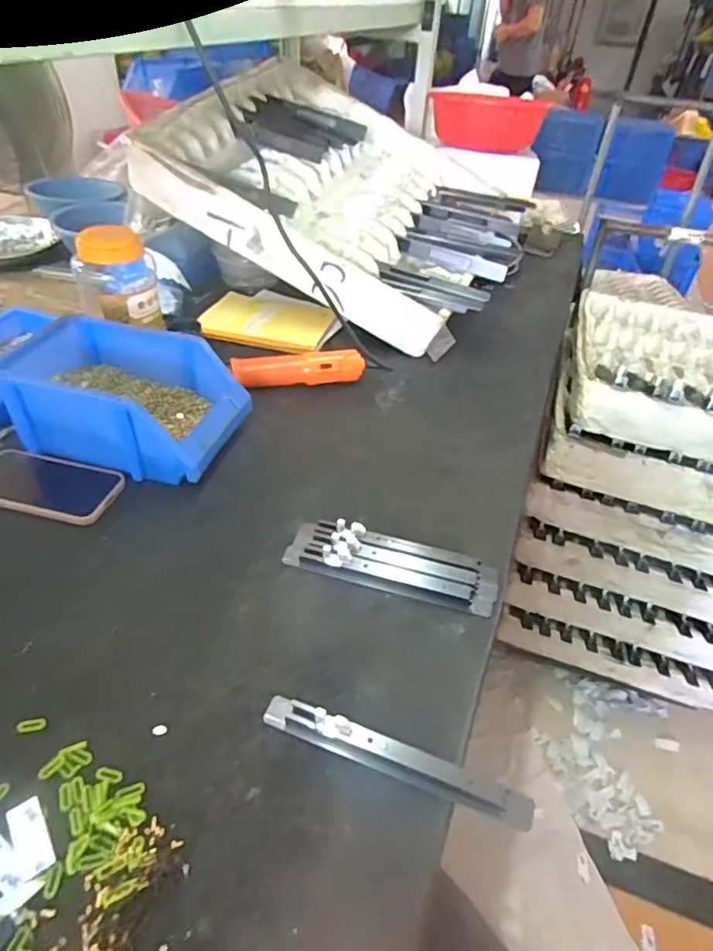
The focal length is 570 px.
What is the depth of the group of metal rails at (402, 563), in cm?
56.8
